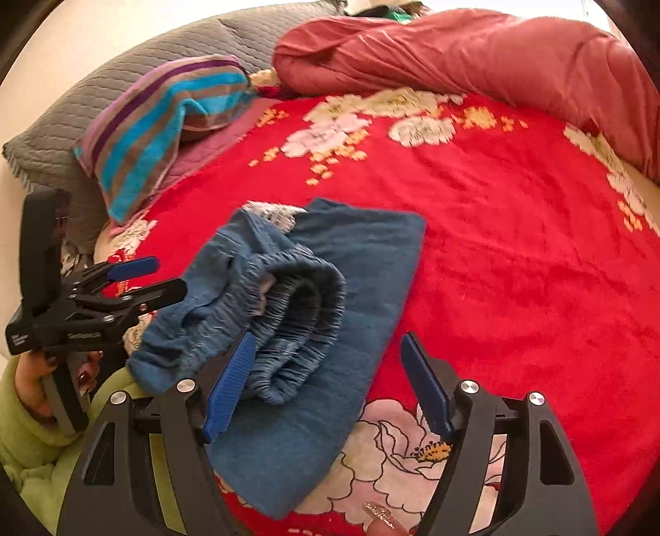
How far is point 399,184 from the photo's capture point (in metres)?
0.26

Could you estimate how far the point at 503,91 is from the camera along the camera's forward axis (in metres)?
0.31

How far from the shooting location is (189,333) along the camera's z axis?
0.493 ft

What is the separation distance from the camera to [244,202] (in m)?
0.33

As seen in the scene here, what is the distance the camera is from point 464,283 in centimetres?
16.5

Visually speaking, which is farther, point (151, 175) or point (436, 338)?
point (151, 175)

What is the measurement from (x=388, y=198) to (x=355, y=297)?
130 millimetres

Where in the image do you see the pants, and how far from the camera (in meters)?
(371, 264), 0.184 meters

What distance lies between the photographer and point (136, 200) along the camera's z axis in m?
0.49

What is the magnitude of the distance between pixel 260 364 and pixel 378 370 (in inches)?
2.74

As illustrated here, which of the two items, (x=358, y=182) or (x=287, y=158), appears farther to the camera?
(x=287, y=158)

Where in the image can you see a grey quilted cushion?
(83,124)

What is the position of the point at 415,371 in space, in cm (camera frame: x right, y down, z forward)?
(3.5, 4.1, 9.3)

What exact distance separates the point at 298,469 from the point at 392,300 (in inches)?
4.74

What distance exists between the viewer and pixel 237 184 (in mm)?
382

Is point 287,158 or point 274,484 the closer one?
point 274,484

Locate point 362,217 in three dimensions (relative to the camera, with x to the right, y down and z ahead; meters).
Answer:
(0.028, -0.044, 0.202)

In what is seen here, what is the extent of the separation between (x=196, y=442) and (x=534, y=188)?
1.087 feet

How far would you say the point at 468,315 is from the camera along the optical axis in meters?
0.15
